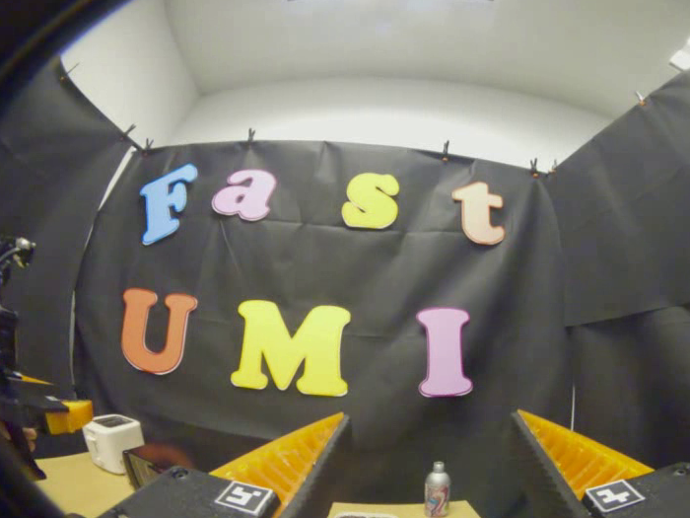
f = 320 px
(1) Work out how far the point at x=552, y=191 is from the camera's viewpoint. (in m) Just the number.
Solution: 1.055
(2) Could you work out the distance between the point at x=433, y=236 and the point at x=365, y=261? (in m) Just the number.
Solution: 0.255
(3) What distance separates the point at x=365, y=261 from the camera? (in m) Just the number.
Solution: 1.054
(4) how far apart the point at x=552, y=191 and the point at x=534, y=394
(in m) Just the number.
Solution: 0.892
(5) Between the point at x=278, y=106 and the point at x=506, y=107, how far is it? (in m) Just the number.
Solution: 1.467
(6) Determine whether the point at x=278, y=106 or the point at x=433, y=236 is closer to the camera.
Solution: point at x=433, y=236
